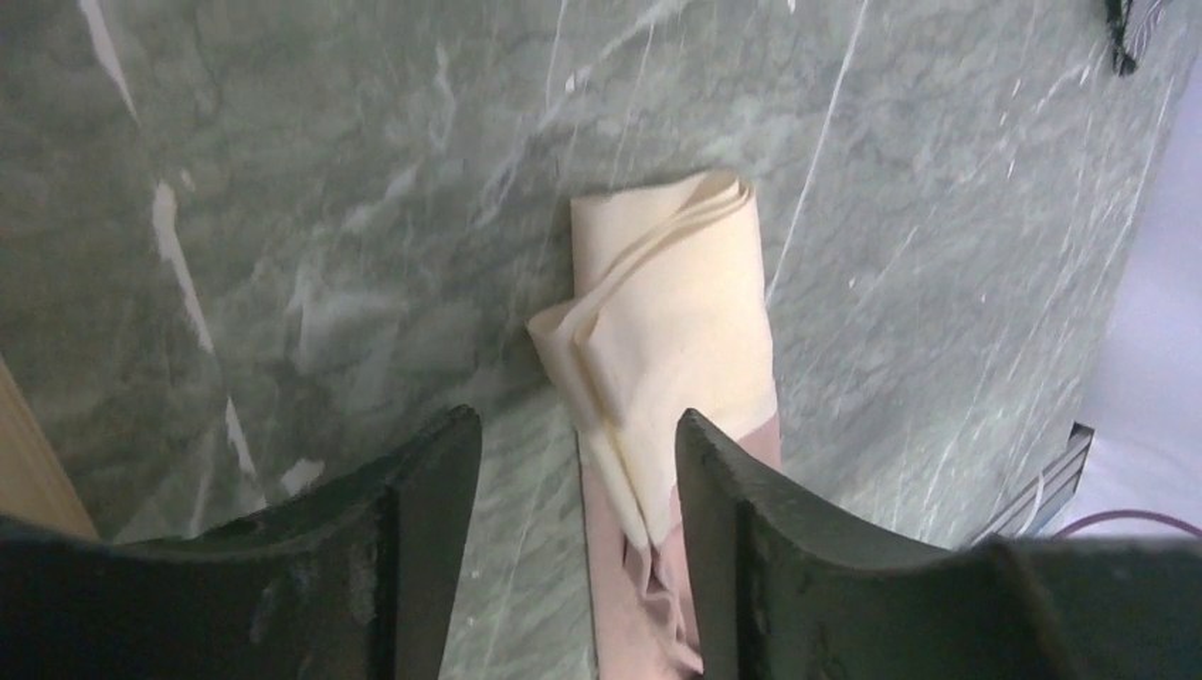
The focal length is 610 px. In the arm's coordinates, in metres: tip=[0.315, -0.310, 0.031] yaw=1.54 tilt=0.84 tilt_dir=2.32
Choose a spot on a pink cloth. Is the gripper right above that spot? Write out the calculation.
Pink cloth: at (644, 616)
Spot straight below the gripper: (534, 392)
Offset right in the picture: about 0.040 m
Offset up in the picture: about -0.096 m
Picture right, in the arm's axes = (cos(yaw), sin(yaw)) = (cos(1.54), sin(1.54)) = (0.031, 1.000)
Picture up, in the arm's axes = (-sin(yaw), cos(yaw)) = (-1.000, 0.031)
Move = offset right * picture right + offset up * picture up = 0.040 * (0.031, 1.000) + (-0.096) * (-1.000, 0.031) = (0.097, 0.037) m
Target = tip + move = (0.315, -0.310) + (0.097, 0.037) = (0.412, -0.273) m
Length of the move = sqrt(0.097^2 + 0.037^2) = 0.104 m
Lined up (within 0.02 m)? 0.104 >= 0.02, so no
